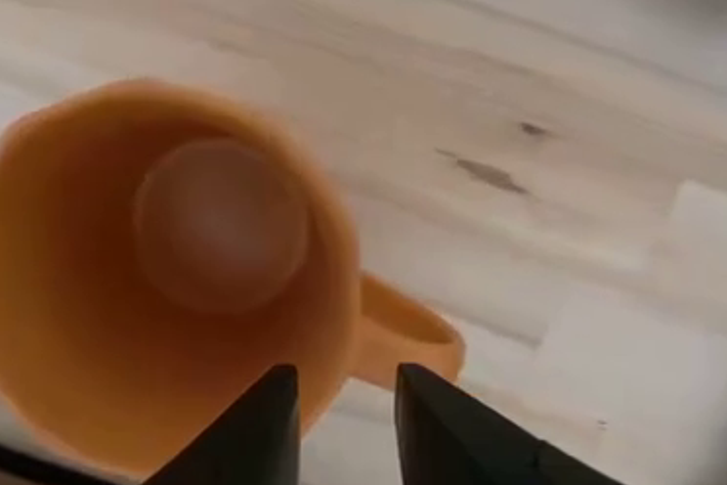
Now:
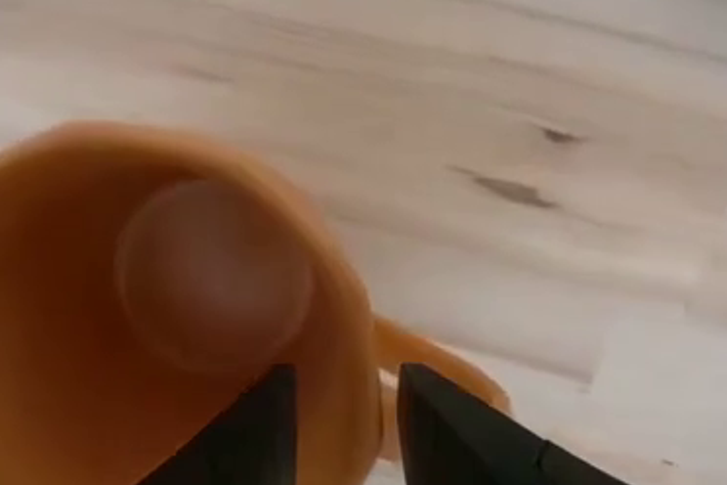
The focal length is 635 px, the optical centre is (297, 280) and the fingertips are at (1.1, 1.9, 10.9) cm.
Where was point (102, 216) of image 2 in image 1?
[133, 163]
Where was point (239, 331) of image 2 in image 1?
[240, 275]
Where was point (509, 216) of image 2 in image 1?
[482, 196]
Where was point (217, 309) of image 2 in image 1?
[224, 255]
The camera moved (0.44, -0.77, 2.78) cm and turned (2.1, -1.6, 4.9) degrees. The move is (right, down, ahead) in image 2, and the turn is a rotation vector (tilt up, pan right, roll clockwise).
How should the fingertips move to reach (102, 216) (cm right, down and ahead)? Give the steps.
Match in image 1: (133, 163)
Lens distortion: small
Corrected for the turn = (133, 163) rotated by (-2.1, 1.6, -4.9) degrees = (144, 201)
Parallax in x = 144 - 102 = 42 px
Pixels from centre = 144 - 297 = -153 px
Depth = (focal length * move right - pixels from centre * move ahead) / parallax = (635 * 0.44 - (-153) * 2.78) / 42 = (279.4 - (-425.34)) / 42 = 704.74 / 42 = 16.8 cm
Right of the camera = (x - centre x) * depth / focal length = (102 - 297) * 16.8 / 635 = -5.2 cm
Down from the camera = (y - centre y) * depth / focal length = (216 - 280) * 16.8 / 635 = -1.7 cm
From the fingertips = (right, down, depth) - fingertips = (-5.2, -1.7, 16.8) - (1.1, 1.9, 10.9) = (-6.3, -3.6, 5.9) cm
Between the fingers? no
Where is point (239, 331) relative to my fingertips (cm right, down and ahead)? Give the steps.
Match in image 1: (240, 275)
Lens distortion: small
Corrected for the turn = (240, 275) rotated by (-2.1, 1.6, -4.9) degrees = (259, 302)
Parallax in y = 302 - 331 = -29 px
Pixels from centre = 302 - 280 = 22 px
Depth = (focal length * move down - pixels from centre * move ahead) / parallax = (635 * (-0.77) - 22 * 2.78) / (-29) = (-488.95 - 61.16) / (-29) = -550.11 / (-29) = 19.0 cm
Right of the camera = (x - centre x) * depth / focal length = (239 - 297) * 19.0 / 635 = -1.7 cm
Down from the camera = (y - centre y) * depth / focal length = (331 - 280) * 19.0 / 635 = 1.5 cm
From the fingertips = (right, down, depth) - fingertips = (-1.7, 1.5, 19.0) - (1.1, 1.9, 10.9) = (-2.8, -0.4, 8.1) cm
Between the fingers? no
